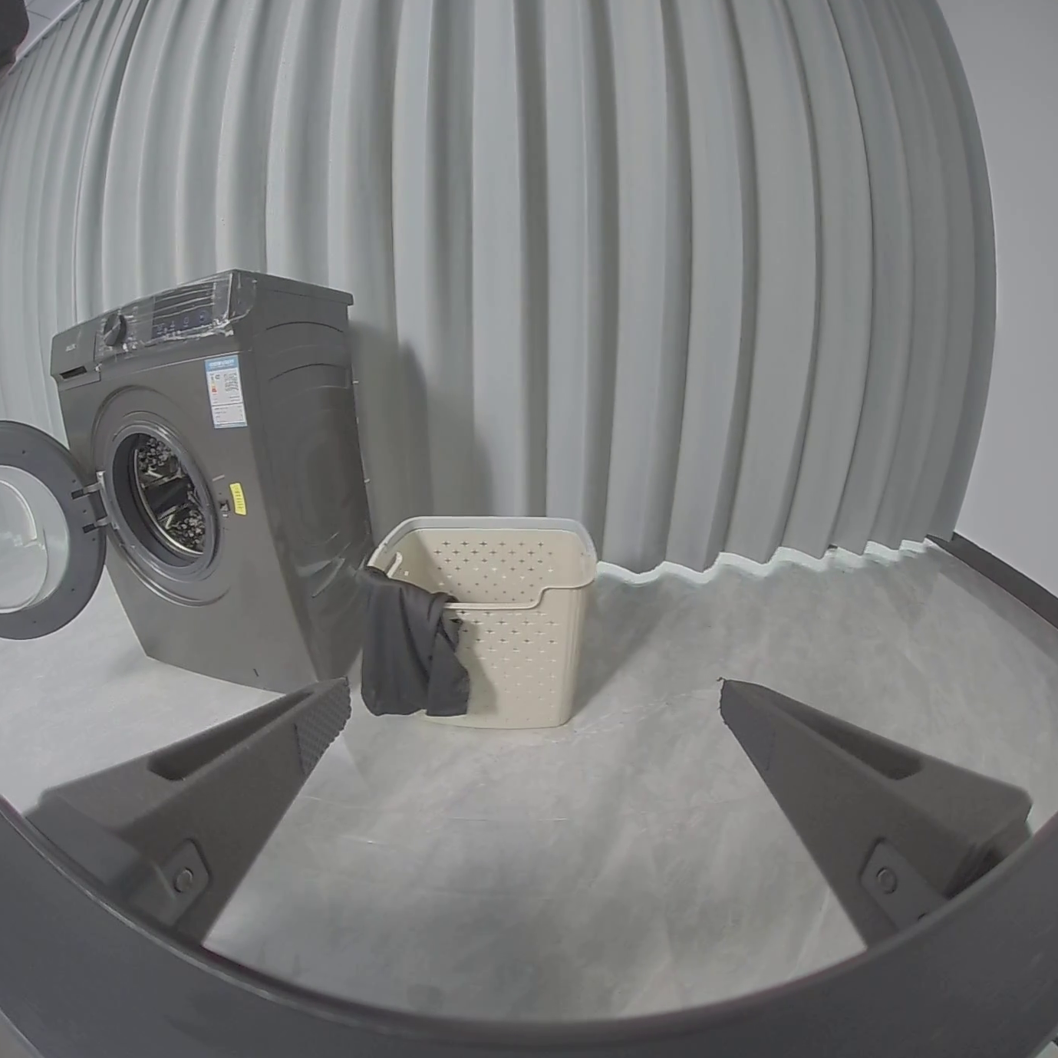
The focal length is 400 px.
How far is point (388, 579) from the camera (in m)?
0.603
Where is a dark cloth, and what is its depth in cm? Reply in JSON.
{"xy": [410, 638], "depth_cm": 59.0}
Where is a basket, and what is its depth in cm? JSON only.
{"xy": [518, 577], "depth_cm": 86.1}
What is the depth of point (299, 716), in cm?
7.4
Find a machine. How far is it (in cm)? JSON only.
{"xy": [211, 462], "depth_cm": 56.5}
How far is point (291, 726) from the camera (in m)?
0.071
